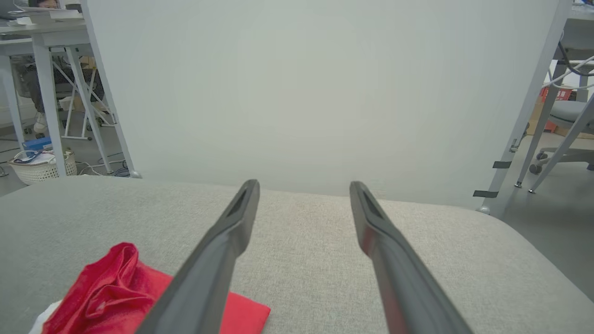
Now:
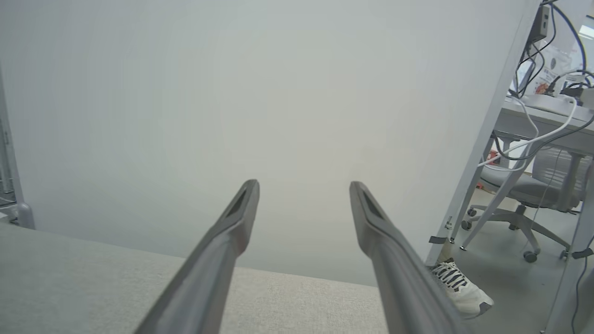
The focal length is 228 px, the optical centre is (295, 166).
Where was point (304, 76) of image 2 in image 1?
[356, 22]
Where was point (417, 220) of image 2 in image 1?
[479, 149]
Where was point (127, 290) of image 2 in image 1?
hidden
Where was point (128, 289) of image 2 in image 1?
hidden
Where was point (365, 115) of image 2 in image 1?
[419, 50]
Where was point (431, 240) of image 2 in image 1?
[495, 165]
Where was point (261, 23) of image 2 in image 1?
out of view
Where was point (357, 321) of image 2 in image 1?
[428, 225]
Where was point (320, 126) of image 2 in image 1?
[375, 68]
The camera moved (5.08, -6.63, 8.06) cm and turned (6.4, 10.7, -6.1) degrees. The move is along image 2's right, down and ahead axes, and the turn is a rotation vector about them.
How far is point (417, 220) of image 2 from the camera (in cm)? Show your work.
In image 1: (479, 149)
Lens distortion: small
Without the rotation = (479, 149) rotated by (-6.4, -10.7, 6.1) degrees = (417, 190)
Shift in y = 190 − 220 = -30 px
Pixels from centre = 190 − 166 = 24 px
Depth = (focal length × move down − pixels from centre × move ahead) / shift = (228 × (-6.63) − 24 × 8.06) / (-30) = (-1511.64 − 193.44) / (-30) = -1705.08 / (-30) = 56.8 cm
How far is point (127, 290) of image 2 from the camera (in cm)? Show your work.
In image 1: hidden, so can't triangulate
Estimated depth ≈ 31.0 cm
